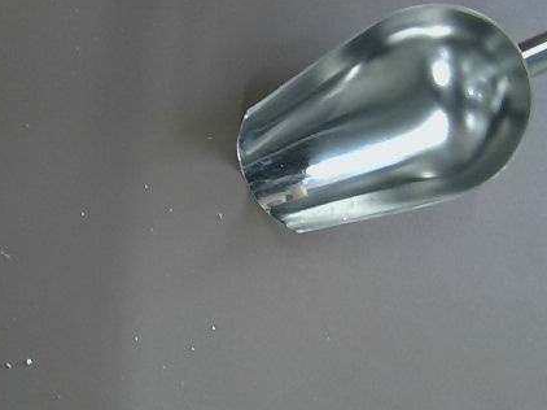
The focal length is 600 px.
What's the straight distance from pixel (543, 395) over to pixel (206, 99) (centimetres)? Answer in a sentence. The Euclidean distance from pixel (543, 395) to pixel (206, 99) measures 25.3 cm.
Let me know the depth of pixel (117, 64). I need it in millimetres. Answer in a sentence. Pixel (117, 64) sits 314 mm from the camera.
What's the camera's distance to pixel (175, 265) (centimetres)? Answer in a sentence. From where the picture was taken, pixel (175, 265) is about 32.6 cm away.
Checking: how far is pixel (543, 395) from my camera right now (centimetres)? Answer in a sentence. The estimated depth of pixel (543, 395) from the camera is 35.4 cm.
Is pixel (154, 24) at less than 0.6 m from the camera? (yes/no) Yes.
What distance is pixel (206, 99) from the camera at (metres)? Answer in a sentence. The estimated depth of pixel (206, 99) from the camera is 0.321 m.
